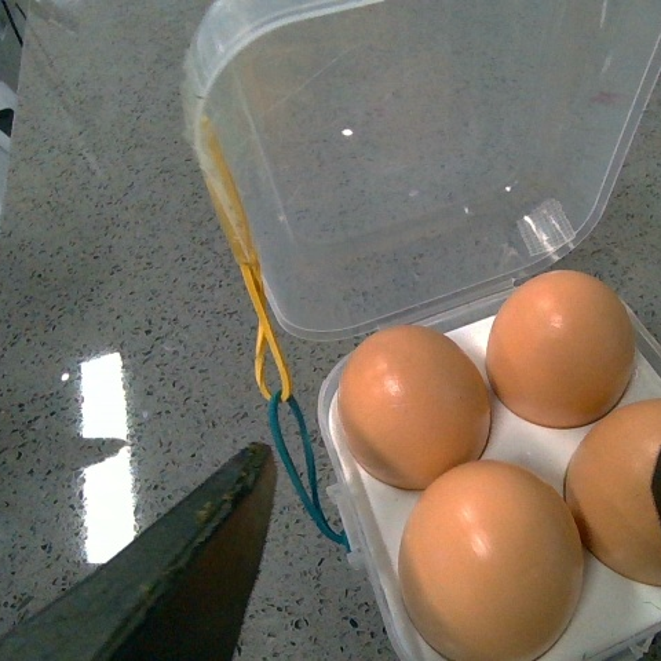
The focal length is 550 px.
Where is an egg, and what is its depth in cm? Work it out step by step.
Pixel: (490, 558)
Opposite edges: (398, 560), (584, 560)
Apparent size = 584 - 398 = 186 px
Physical size ≈ 4.0 cm
Depth = focal length × physical size / apparent size = 550 × 4.0 / 186 = 11.8 cm
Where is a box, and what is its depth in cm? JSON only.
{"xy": [526, 439], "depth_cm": 15.2}
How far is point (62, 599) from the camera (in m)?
0.062
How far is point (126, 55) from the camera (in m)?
0.389
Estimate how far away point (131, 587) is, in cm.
6.4
